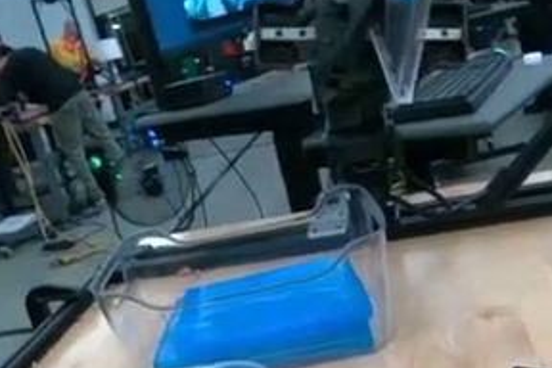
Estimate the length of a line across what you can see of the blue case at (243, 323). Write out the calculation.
True span ≈ 21.3 cm
Opposite edges: (162, 338), (370, 301)
Span in the image = √((370 − 162)² + (338 − 301)²) = 211 px
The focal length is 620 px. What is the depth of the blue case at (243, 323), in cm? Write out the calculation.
Distance from the camera = focal length × true span / span in the image = 620 × 21.3 / 211 = 62.6 cm
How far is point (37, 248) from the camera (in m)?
4.62
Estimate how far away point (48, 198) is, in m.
4.76
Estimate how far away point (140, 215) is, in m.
3.79
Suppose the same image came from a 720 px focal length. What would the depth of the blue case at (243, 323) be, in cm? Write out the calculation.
Distance from the camera = focal length × true span / span in the image = 720 × 21.3 / 211 = 72.7 cm
